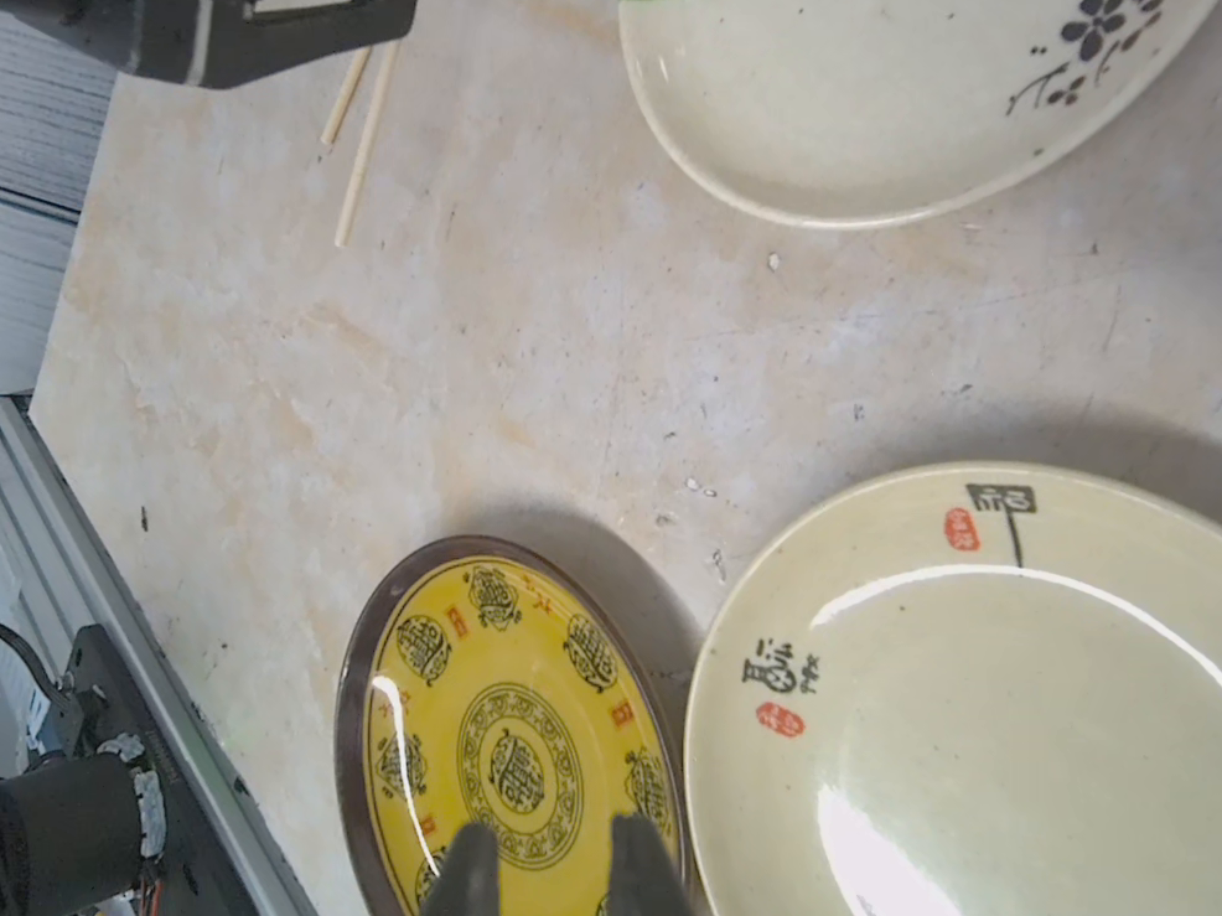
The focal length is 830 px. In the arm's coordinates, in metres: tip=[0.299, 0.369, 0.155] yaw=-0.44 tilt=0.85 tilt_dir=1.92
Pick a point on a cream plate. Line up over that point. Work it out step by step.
Cream plate: at (1081, 803)
Spot straight below the gripper: (918, 636)
Error right in the image ≈ 0.032 m
Error up in the image ≈ -0.029 m
Image right, in the arm's axes = (cos(yaw), sin(yaw)) = (cos(-0.44), sin(-0.44)) = (0.905, -0.426)
Image up, in the arm's axes = (-sin(yaw), cos(yaw)) = (0.426, 0.905)
Move = error right × image right + error up × image up = 0.032 × (0.905, -0.426) + (-0.029) × (0.426, 0.905) = (0.017, -0.040) m
Goal = tip + move = (0.299, 0.369) + (0.017, -0.040) = (0.316, 0.329) m
Length of the move = √(0.017² + (-0.040)²) = 0.043 m
Lined up before the move (within 0.02 m)? 0.043 ≥ 0.02, so no
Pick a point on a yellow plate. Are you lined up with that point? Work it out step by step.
Yellow plate: at (493, 722)
Spot straight below the gripper: (918, 636)
Error right in the image ≈ -0.138 m
Error up in the image ≈ -0.044 m
Image right, in the arm's axes = (cos(yaw), sin(yaw)) = (cos(-0.44), sin(-0.44)) = (0.905, -0.426)
Image up, in the arm's axes = (-sin(yaw), cos(yaw)) = (0.426, 0.905)
Move = error right × image right + error up × image up = -0.138 × (0.905, -0.426) + (-0.044) × (0.426, 0.905) = (-0.144, 0.019) m
Goal = tip + move = (0.299, 0.369) + (-0.144, 0.019) = (0.155, 0.388) m
Length of the move = √((-0.144)² + 0.019²) = 0.145 m
Lined up (within 0.02 m)? 0.145 ≥ 0.02, so no
